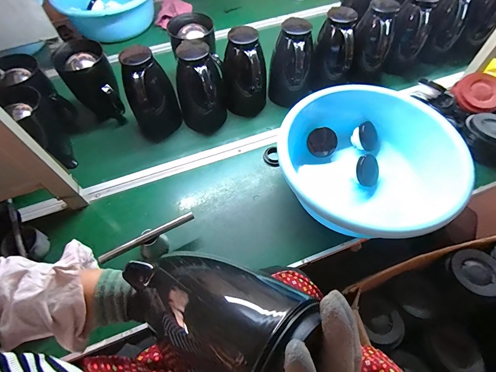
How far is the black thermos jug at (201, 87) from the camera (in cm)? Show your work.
Edges: (194, 39), (206, 135)
Real size ≈ 24.8 cm
Apparent size = √((206 − 194)² + (135 − 39)²) = 97 px
Focal length ≈ 280 px
Distance from the camera = focal length × real size / apparent size = 280 × 24.8 / 97 = 71.6 cm
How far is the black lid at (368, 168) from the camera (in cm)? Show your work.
Edges: (367, 154), (367, 187)
Real size ≈ 7.7 cm
Apparent size = 187 − 154 = 33 px
Distance from the camera = focal length × real size / apparent size = 280 × 7.7 / 33 = 65.3 cm
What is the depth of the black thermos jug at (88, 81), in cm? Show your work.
Edges: (77, 38), (121, 125)
Real size ≈ 25.0 cm
Apparent size = √((121 − 77)² + (125 − 38)²) = 97 px
Distance from the camera = focal length × real size / apparent size = 280 × 25.0 / 97 = 72.2 cm
